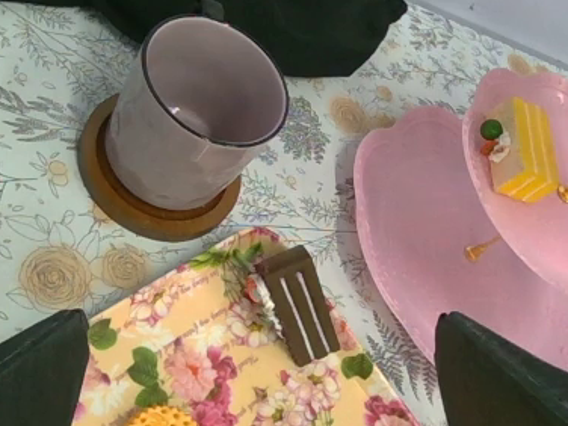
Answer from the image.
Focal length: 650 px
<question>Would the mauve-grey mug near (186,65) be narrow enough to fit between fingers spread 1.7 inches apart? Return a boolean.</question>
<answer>False</answer>
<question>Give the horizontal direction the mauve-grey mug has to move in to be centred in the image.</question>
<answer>right</answer>
